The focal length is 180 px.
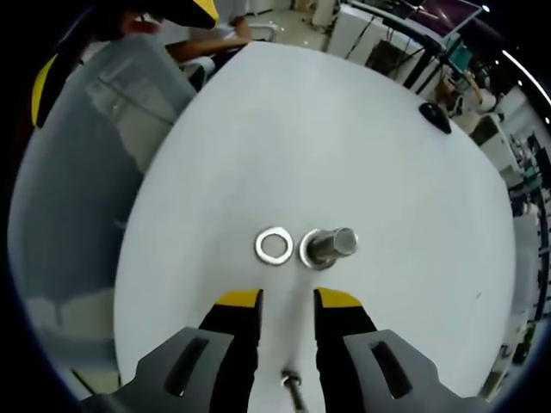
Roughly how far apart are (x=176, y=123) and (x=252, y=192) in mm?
154

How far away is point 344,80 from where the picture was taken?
0.876ft

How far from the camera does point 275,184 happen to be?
0.602ft

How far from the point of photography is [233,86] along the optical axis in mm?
228

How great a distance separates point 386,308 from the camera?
15.4 centimetres

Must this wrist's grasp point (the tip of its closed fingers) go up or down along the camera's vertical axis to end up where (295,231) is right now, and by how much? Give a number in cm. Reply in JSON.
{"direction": "up", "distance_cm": 4.2}

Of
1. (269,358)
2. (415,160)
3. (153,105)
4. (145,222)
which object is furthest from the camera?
(415,160)

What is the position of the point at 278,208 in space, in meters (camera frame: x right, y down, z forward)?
(-0.004, -0.001, 0.176)

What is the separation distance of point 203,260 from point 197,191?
0.070m

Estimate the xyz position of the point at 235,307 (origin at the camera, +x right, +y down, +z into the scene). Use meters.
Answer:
(-0.024, 0.049, 0.080)

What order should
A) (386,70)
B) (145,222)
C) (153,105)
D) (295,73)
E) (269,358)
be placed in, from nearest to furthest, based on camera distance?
(269,358), (145,222), (153,105), (295,73), (386,70)

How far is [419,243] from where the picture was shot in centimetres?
18.3

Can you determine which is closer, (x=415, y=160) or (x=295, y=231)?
(x=295, y=231)

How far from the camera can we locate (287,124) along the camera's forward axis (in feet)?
0.692

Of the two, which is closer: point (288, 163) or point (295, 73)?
point (288, 163)

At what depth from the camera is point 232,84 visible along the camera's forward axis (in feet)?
0.753

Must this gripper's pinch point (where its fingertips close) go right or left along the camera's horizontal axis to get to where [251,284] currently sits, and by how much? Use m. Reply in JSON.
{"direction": "left", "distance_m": 0.032}

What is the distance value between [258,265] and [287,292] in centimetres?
3.5

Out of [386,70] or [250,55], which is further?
[386,70]

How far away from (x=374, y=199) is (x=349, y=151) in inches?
2.65

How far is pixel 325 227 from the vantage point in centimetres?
17.5

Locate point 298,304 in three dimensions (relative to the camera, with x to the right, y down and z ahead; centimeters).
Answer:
(1.4, 8.6, 15.0)

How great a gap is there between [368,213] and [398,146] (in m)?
0.137

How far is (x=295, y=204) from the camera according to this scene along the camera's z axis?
179 millimetres

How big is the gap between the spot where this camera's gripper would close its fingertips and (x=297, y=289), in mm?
32

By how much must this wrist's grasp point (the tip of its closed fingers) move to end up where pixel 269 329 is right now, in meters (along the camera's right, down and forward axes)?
(-0.017, 0.046, 0.014)

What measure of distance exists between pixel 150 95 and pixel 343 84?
0.318m
